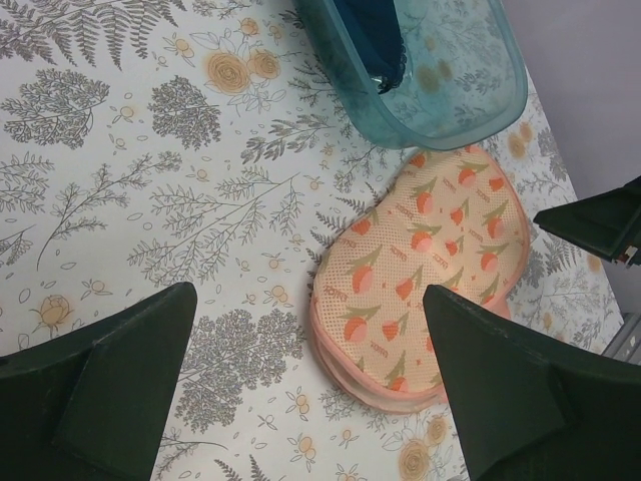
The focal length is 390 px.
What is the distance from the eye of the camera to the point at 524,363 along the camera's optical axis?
0.080 metres

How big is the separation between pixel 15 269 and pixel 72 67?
0.152m

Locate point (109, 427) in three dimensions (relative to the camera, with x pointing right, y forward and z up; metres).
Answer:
(-0.046, 0.088, -0.041)

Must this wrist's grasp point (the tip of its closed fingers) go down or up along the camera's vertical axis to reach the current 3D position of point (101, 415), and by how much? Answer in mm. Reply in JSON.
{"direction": "down", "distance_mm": 19}

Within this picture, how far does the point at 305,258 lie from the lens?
0.361m

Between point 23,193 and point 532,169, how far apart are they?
61.0cm

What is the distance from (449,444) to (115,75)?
1.536 ft

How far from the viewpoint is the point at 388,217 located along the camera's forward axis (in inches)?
15.22

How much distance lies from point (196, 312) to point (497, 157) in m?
0.446

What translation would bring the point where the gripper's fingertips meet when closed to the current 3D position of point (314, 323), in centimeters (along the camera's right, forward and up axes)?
(0.3, 17.9, -4.8)

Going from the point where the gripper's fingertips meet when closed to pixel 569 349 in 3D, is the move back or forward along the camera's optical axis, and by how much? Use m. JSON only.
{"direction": "back", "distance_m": 0.066}

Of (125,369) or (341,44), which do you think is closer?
(125,369)

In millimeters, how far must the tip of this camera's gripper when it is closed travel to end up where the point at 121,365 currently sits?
72

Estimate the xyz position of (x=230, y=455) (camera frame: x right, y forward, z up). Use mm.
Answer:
(-63, 301, -163)

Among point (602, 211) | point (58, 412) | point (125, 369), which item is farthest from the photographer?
point (602, 211)

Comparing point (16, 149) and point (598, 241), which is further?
point (598, 241)

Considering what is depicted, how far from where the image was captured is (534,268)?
0.539 m

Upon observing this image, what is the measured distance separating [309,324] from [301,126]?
0.188m

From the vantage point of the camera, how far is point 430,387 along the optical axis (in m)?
0.365

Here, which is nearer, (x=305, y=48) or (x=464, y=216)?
(x=305, y=48)

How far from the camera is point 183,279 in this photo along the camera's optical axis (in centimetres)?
30.4

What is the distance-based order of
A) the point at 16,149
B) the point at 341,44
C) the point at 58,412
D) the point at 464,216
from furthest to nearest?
the point at 464,216 > the point at 341,44 > the point at 16,149 > the point at 58,412

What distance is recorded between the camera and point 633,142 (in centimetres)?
58.0

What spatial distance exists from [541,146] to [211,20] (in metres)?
0.508

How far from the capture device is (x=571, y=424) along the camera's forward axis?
66 millimetres

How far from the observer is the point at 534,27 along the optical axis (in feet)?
2.024

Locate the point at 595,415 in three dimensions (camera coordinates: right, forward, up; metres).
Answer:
(0.044, 0.060, -0.027)
